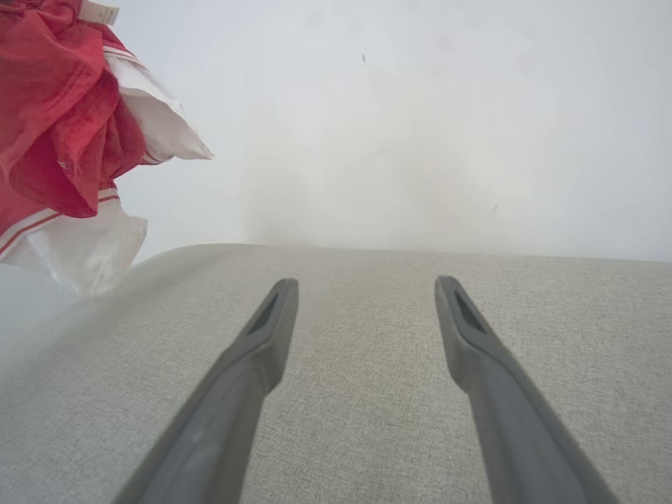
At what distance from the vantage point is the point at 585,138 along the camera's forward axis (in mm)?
427

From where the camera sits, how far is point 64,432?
27.7 cm

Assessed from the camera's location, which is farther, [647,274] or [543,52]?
[543,52]

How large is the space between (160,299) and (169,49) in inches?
20.62

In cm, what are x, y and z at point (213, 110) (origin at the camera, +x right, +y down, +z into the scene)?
(-23.3, -27.2, 71.2)

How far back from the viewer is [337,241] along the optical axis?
2.261 feet

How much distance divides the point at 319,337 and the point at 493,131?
39.2 cm

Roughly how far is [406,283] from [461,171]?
0.26 m

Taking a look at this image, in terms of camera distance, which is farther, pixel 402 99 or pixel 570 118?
pixel 402 99

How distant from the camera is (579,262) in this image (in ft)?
1.13

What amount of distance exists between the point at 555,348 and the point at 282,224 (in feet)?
1.95

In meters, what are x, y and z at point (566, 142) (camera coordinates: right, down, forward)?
(0.315, -0.152, 0.440)

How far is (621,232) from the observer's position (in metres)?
0.44

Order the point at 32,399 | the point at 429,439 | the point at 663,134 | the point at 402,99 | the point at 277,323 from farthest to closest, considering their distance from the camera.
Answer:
the point at 402,99 > the point at 663,134 > the point at 32,399 > the point at 429,439 > the point at 277,323

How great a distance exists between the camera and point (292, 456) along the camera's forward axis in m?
0.21

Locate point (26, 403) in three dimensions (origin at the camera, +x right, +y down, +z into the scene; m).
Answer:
(-0.279, 0.137, 0.321)

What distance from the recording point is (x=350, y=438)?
208mm

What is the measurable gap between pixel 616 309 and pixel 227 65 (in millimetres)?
700

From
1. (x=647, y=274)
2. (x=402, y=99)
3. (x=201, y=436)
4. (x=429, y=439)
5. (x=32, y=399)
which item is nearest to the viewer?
(x=201, y=436)

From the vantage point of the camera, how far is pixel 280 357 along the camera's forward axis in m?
0.09

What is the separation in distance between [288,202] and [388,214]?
0.21 metres

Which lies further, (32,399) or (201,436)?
(32,399)

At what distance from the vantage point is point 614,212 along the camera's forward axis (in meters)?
0.44
